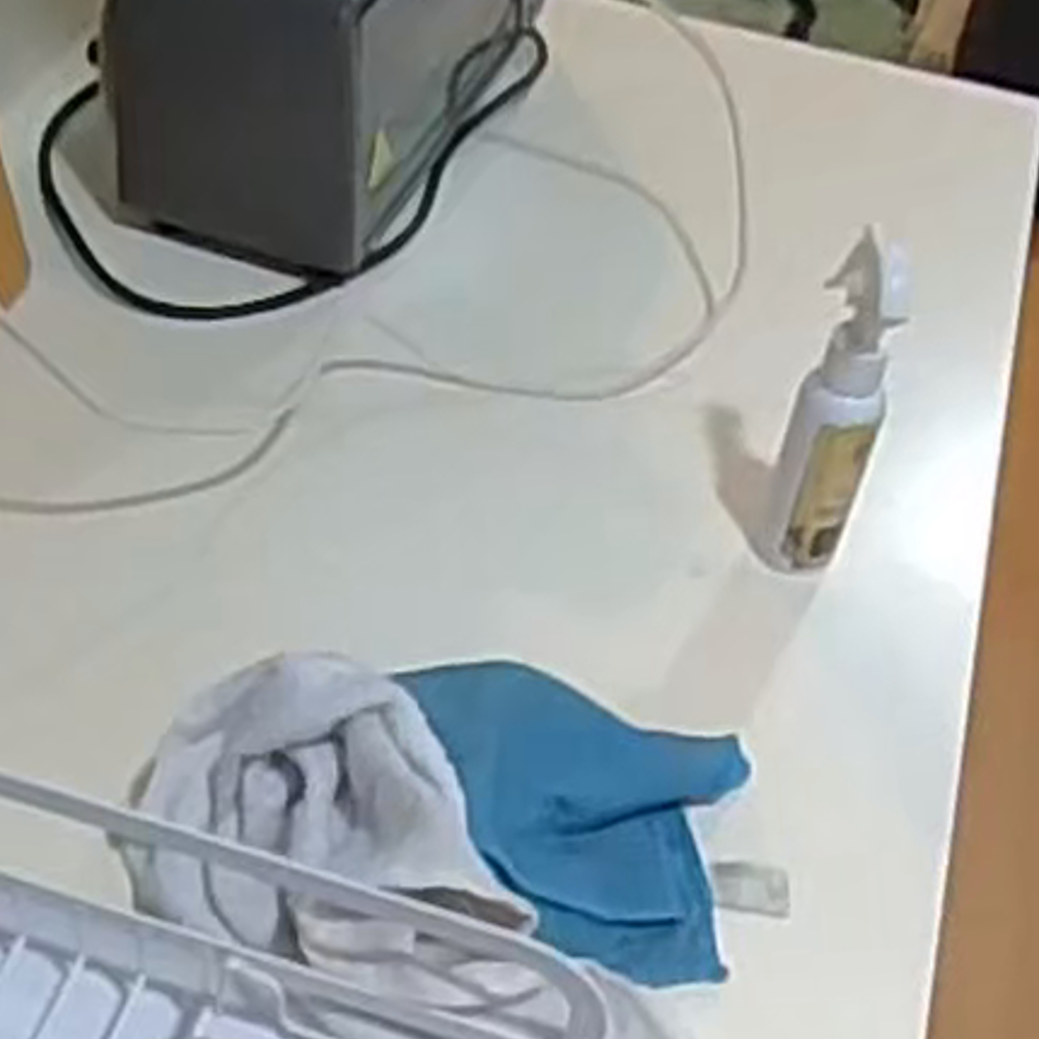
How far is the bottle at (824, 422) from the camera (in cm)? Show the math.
Opposite edges: (887, 241), (792, 573)
Actual size ~ 15.0 cm
Apparent size = sqrt((887 - 792)**2 + (573 - 241)**2) = 345 px
Focal length ~ 1760 px
Depth = focal length * actual size / apparent size = 1760 * 15.0 / 345 = 76.5 cm
